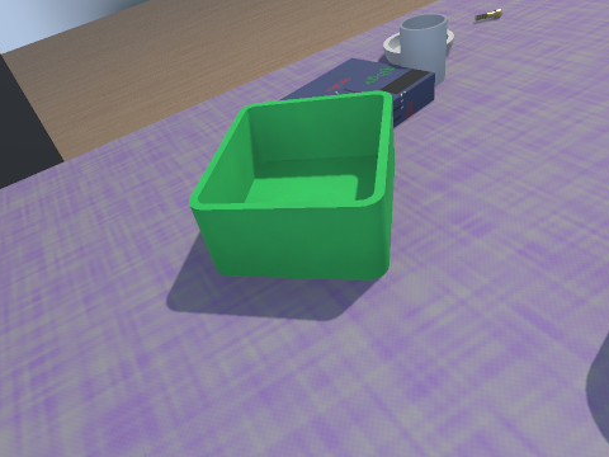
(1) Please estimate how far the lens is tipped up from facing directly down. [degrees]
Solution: approx. 50 deg
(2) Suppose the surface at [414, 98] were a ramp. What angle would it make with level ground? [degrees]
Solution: approx. 90 deg
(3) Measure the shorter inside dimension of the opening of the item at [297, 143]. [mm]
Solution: approx. 86 mm
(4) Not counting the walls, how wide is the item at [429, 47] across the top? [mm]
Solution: approx. 30 mm
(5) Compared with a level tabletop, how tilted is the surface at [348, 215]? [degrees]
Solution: approx. 90 deg
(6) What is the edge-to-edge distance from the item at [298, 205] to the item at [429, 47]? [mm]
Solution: approx. 97 mm
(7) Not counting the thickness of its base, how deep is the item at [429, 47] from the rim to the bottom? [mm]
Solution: approx. 44 mm
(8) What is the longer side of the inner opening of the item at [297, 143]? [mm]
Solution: approx. 101 mm
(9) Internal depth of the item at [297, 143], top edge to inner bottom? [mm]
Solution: approx. 42 mm
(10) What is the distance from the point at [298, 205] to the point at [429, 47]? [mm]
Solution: approx. 211 mm
